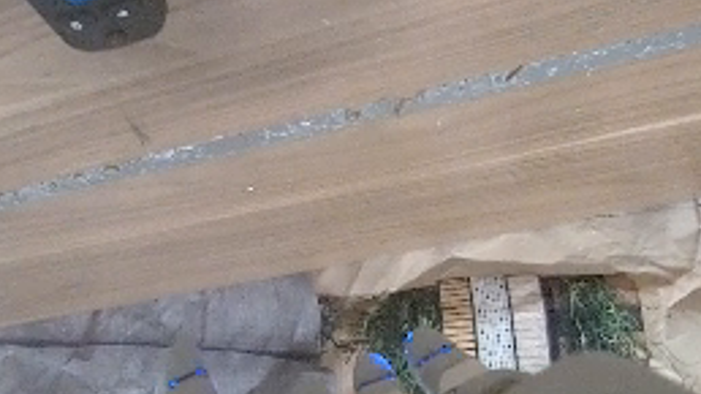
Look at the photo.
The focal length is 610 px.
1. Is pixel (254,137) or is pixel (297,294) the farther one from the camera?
pixel (297,294)
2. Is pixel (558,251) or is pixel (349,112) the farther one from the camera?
pixel (558,251)
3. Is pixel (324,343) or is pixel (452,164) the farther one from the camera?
pixel (324,343)
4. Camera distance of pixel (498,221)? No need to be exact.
about 537 millimetres
